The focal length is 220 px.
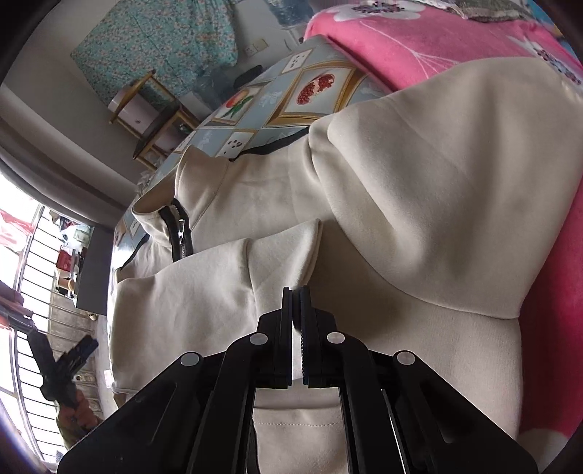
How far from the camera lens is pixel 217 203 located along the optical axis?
251 mm

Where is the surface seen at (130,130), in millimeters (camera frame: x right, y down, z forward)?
(-1112, -726, 1055)

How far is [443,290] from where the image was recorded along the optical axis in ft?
0.335

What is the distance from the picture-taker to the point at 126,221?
44.2cm

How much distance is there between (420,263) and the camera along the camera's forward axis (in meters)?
0.111

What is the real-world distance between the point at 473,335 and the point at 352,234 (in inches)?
4.03

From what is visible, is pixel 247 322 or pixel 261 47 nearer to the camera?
pixel 247 322

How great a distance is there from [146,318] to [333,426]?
0.811 feet

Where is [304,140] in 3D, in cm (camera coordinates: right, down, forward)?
(0.7, -9.8, 20.8)

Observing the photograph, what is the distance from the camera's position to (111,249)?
3.627 feet

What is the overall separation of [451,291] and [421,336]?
30 millimetres

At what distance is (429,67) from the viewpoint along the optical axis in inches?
6.62

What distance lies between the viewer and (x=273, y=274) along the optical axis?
154 millimetres

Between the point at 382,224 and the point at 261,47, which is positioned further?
the point at 261,47

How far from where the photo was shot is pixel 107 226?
1.118 m

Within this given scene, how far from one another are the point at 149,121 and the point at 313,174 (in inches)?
69.28

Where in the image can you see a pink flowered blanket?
(419, 40)
